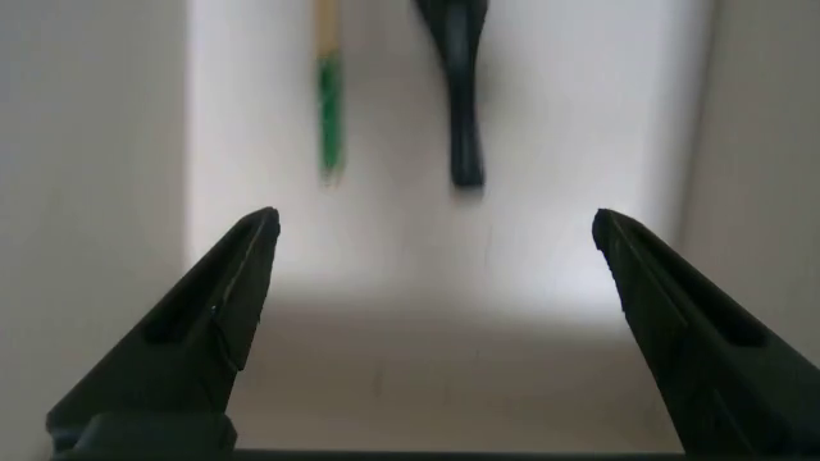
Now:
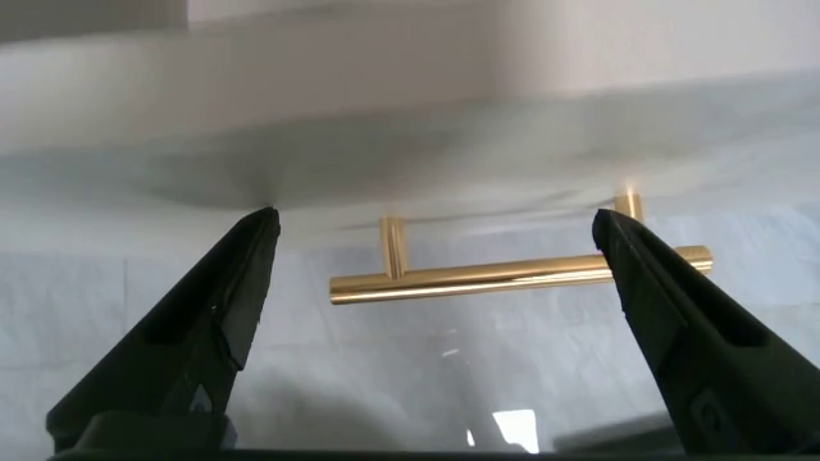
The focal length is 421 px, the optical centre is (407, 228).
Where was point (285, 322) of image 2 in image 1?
[258, 164]
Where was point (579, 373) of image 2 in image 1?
[492, 247]
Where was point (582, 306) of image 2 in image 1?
[508, 194]
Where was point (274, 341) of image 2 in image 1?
[248, 179]
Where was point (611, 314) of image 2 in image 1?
[531, 205]
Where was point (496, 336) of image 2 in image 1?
[431, 205]
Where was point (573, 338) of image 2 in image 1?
[494, 219]
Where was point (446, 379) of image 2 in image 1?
[383, 233]
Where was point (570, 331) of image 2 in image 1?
[493, 212]
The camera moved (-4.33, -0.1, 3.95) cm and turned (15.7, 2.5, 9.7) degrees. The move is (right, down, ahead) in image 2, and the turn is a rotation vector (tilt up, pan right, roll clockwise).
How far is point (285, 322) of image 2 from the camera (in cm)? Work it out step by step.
In image 1: (258, 164)
Lens distortion: small
With the camera's turn undone = (258, 164) rotated by (-15.7, -2.5, -9.7) degrees = (237, 308)
Parallax in x = 237 − 285 = -48 px
Pixels from centre = 237 − 407 = -170 px
Depth = (focal length × move right − pixels from centre × move ahead) / parallax = (421 × (-4.33) − (-170) × 3.95) / (-48) = (-1822.93 − (-671.5)) / (-48) = -1151.43 / (-48) = 24.0 cm
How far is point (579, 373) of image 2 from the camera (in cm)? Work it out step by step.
In image 1: (492, 247)
Lens distortion: small
With the camera's turn undone = (492, 247) rotated by (-15.7, -2.5, -9.7) degrees = (489, 352)
Parallax in x = 489 − 579 = -90 px
Pixels from centre = 489 − 407 = 82 px
Depth = (focal length × move right − pixels from centre × move ahead) / parallax = (421 × (-4.33) − 82 × 3.95) / (-90) = (-1822.93 − 323.9) / (-90) = -2146.83 / (-90) = 23.9 cm
